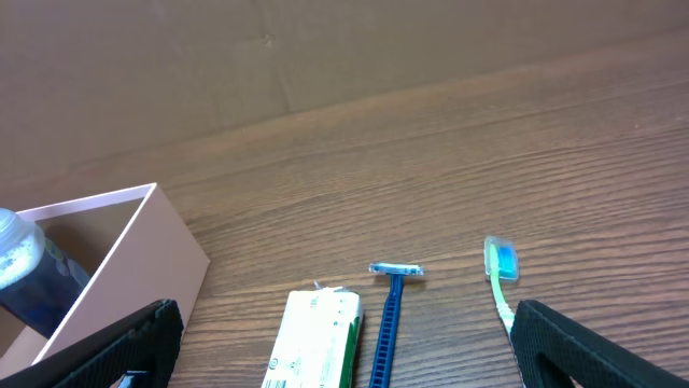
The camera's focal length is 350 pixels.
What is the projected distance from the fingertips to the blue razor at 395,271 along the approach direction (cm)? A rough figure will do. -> Estimated 16 centimetres.
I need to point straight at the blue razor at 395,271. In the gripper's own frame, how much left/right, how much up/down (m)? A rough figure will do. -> You'd move 0.04 metres to the right and 0.11 metres down.
